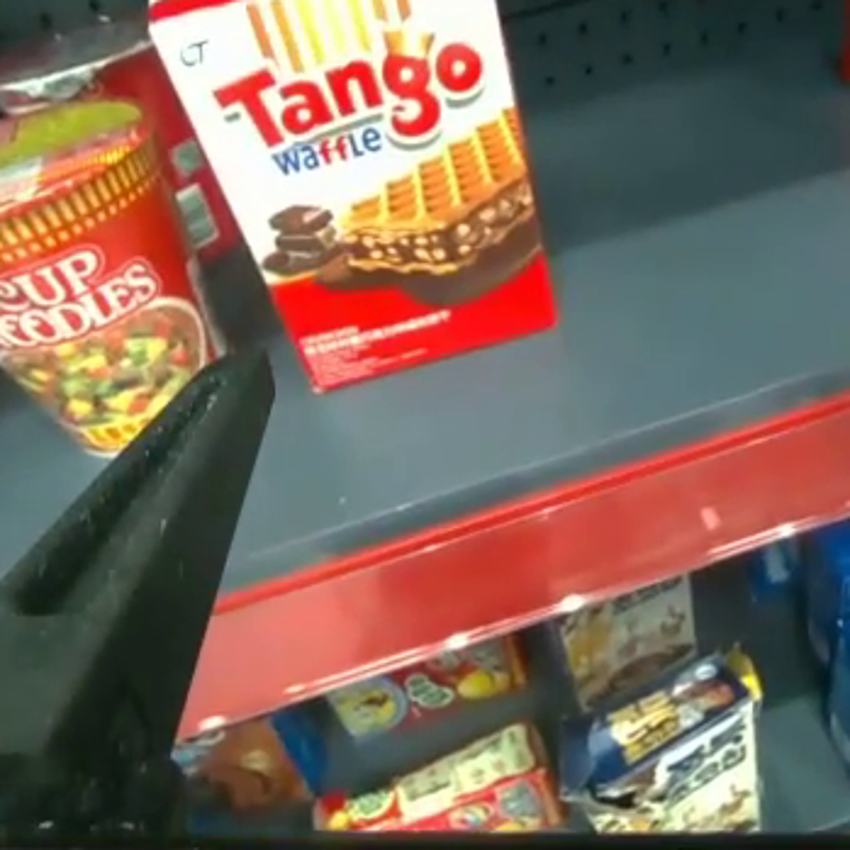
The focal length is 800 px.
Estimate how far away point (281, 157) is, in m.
0.248
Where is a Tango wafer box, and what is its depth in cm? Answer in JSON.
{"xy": [337, 69], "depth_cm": 23.6}
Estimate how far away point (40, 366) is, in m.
0.266
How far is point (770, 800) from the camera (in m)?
0.569
